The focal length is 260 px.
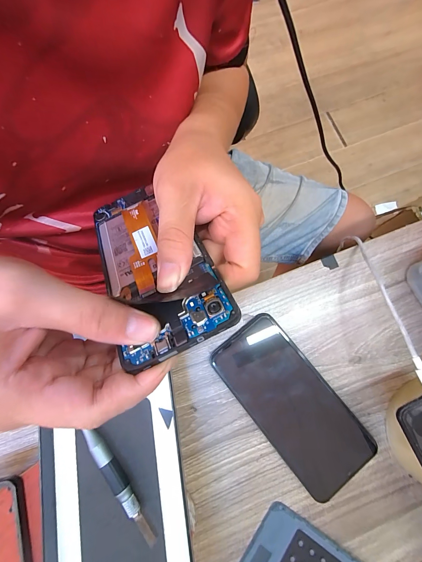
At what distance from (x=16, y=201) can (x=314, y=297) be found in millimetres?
290

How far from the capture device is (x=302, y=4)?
1.263 metres

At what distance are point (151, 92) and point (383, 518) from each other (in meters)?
0.430

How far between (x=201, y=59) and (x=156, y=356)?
0.841ft

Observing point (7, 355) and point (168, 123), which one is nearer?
point (7, 355)

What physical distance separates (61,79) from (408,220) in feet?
2.892

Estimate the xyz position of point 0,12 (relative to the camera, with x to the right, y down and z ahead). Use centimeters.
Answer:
(-11.0, -14.1, 13.8)

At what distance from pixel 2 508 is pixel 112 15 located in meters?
0.362

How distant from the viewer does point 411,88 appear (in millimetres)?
1275

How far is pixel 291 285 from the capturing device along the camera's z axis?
27.5 centimetres

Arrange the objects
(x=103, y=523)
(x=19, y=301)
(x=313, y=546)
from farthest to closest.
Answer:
(x=313, y=546) → (x=103, y=523) → (x=19, y=301)

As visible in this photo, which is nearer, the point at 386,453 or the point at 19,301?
the point at 19,301

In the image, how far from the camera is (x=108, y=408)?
130 millimetres

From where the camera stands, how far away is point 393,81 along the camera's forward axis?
4.120 ft

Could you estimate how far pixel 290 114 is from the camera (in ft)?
3.756

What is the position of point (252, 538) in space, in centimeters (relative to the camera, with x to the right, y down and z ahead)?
(3.7, 22.7, 23.1)

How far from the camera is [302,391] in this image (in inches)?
9.72

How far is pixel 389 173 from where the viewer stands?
1.132 meters

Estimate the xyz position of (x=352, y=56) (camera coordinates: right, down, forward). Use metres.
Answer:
(0.688, -1.093, 1.277)

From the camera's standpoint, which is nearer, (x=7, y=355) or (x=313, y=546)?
(x=7, y=355)

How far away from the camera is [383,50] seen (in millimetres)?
1287

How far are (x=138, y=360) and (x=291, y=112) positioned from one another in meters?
1.323

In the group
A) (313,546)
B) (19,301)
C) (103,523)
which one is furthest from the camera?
(313,546)
